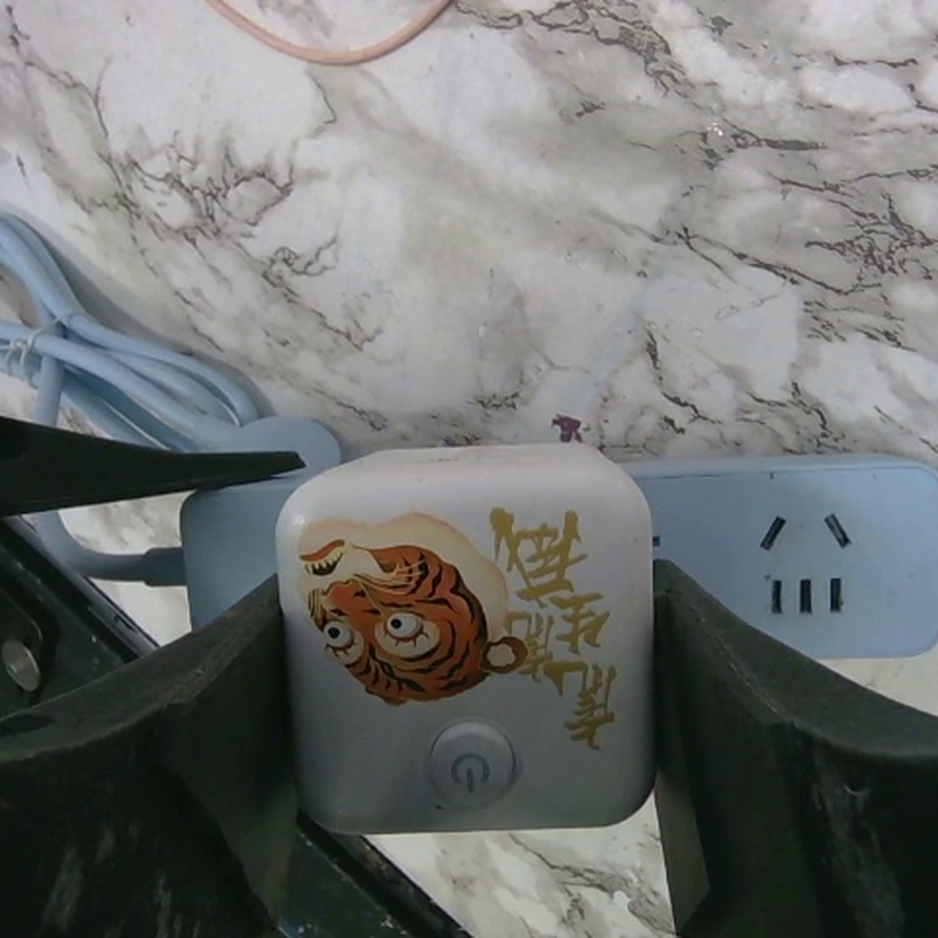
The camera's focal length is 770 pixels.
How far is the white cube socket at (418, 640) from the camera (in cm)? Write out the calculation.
Physical size ≈ 5.4 cm
Endpoints: (288, 645), (652, 632)
Size in pixels = √((652 - 288)² + (645 - 632)²) = 364 px
Depth = focal length · physical size / size in pixels = 770 · 5.4 / 364 = 11.4 cm
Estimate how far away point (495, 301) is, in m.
0.224
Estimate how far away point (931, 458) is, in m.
0.182
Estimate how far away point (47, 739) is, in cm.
6.6
